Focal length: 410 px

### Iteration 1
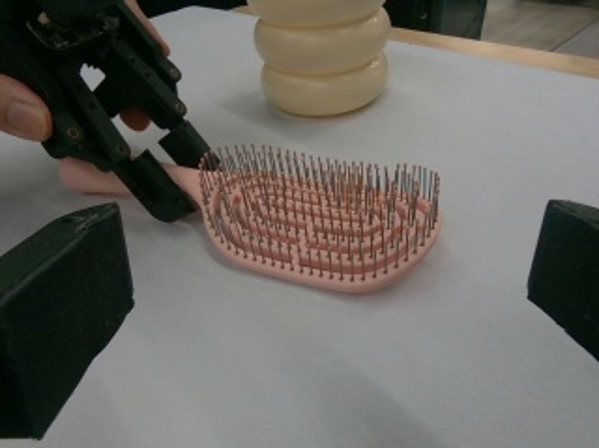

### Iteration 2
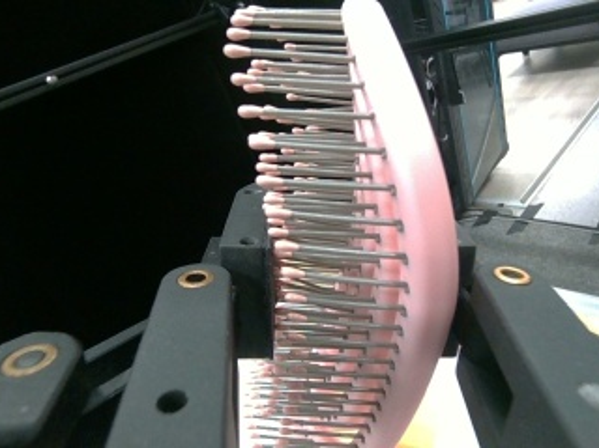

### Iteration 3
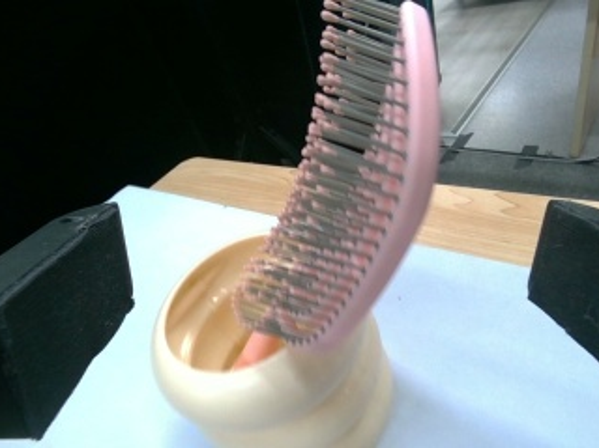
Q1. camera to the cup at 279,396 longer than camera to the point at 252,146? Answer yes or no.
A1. No.

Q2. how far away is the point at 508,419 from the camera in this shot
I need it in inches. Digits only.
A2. 7.9

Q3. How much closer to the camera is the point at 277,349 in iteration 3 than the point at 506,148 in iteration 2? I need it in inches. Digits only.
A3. 74.3

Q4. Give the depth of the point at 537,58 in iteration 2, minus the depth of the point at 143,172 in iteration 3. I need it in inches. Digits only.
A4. 75.3

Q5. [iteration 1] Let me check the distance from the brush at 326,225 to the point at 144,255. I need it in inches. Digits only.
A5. 3.9

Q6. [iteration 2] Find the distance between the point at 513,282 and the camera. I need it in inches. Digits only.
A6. 2.9

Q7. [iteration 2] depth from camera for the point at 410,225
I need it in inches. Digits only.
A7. 2.8

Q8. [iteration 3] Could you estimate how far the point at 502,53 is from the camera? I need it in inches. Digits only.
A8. 85.2

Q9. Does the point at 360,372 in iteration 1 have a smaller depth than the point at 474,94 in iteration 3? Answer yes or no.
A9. Yes.

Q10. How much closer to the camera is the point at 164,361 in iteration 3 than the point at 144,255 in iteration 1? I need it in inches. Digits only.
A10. 1.7

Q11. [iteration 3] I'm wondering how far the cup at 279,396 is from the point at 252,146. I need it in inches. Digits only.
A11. 52.6

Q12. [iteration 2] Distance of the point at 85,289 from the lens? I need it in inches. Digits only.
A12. 45.9

